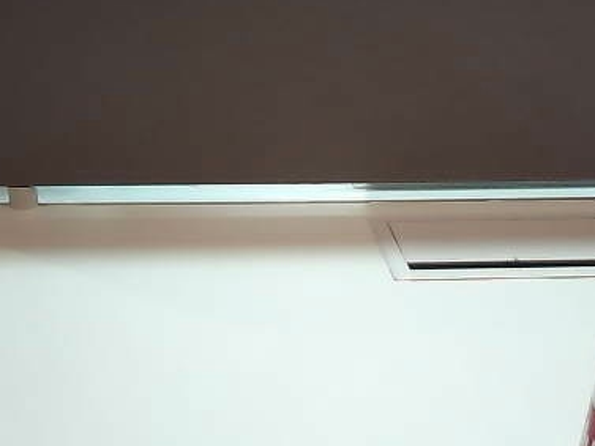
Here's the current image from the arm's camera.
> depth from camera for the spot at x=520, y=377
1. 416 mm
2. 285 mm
1
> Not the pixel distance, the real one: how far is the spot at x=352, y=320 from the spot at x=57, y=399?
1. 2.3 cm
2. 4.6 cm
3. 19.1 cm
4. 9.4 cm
3
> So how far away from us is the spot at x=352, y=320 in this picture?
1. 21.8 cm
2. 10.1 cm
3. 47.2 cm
3
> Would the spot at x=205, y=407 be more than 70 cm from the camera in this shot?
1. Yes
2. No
2
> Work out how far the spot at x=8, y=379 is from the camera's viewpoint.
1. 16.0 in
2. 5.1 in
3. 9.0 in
1
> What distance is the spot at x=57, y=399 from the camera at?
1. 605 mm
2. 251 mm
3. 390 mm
3
